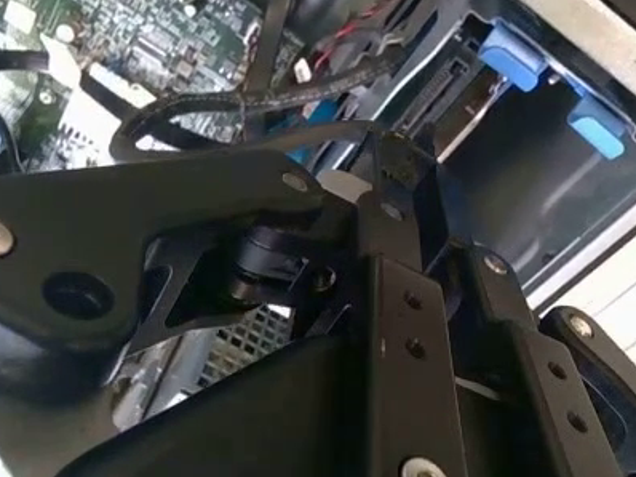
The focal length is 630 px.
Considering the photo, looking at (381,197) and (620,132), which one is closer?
(381,197)

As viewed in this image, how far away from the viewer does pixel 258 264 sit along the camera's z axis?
107mm

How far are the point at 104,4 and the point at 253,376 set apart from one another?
0.278 m

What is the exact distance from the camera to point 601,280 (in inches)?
15.20

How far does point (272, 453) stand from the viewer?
2.76 inches

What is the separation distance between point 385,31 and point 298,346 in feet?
0.510

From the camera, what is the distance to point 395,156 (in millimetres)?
143

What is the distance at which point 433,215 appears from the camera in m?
0.137

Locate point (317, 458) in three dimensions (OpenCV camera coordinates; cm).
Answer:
(0.0, 2.4, 7.2)

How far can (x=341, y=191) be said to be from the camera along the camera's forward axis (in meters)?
0.122

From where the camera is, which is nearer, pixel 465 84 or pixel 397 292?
pixel 397 292

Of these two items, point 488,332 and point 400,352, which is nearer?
point 400,352

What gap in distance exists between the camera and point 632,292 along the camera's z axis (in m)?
0.388

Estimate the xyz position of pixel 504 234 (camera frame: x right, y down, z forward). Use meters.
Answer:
(0.068, -0.001, 0.225)

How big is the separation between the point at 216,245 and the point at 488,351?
4.7cm

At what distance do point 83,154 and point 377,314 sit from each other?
1.020ft

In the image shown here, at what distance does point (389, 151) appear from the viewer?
14.3cm
